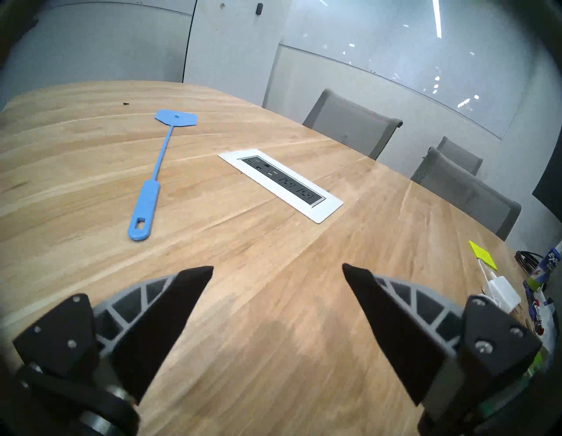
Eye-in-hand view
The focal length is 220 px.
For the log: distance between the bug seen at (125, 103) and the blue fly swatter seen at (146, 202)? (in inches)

18.9 inches

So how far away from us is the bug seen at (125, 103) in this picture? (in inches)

20.7 inches

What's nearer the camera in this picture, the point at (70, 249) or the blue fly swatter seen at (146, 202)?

The point at (70, 249)

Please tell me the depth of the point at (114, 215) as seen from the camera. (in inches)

8.8 inches

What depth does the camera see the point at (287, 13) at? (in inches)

84.8 inches

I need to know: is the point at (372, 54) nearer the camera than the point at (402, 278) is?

No

